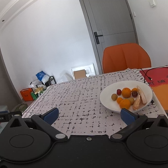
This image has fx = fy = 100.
- What's the length of the vector from the white bowl near (107, 98) to pixel (16, 136)? Use m. Round it. Return JSON.
- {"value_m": 0.4}
- Who's closer to the camera, the patterned tablecloth near (81, 98) or the white bowl near (107, 98)? Return JSON.
- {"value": "white bowl"}
- Is pixel (54, 83) more remote from the camera than pixel (106, 95)? Return JSON.
- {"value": true}
- Need the farther of pixel (16, 136) and pixel (17, 39) from the camera. Return JSON.
- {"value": "pixel (17, 39)"}
- What's the depth of pixel (99, 48) in this frame? Use m. Round it. Return JSON.
- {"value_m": 1.7}
- Give me the depth of pixel (17, 56). Use m. Round it. Return JSON.
- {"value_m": 2.0}
- depth from camera for pixel (27, 65)
Use m. Round it. Return JSON.
- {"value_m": 2.1}
